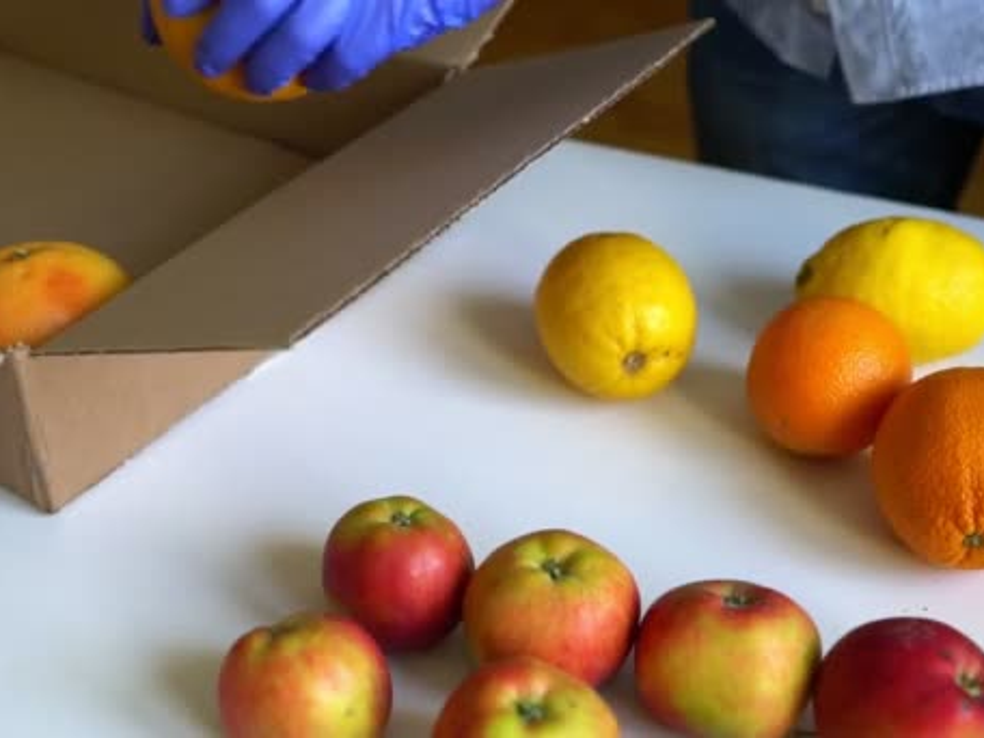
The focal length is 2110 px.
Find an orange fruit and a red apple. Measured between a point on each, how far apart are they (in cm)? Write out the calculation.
Orange fruit: pixel (29, 292), depth ≈ 95.5 cm
Red apple: pixel (553, 605), depth ≈ 82.3 cm
Offset in the image plane ≈ 26.0 cm
Depth offset = 95.5 − 82.3 = 13.2 cm
Straight-line distance = √(offset in the image plane² + depth offset²) = √(26.0² + 13.2²) = 29.2 cm
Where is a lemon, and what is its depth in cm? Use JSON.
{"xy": [918, 281], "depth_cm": 96.6}
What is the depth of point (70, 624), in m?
0.887
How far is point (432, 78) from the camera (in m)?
1.078
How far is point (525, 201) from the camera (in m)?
1.127
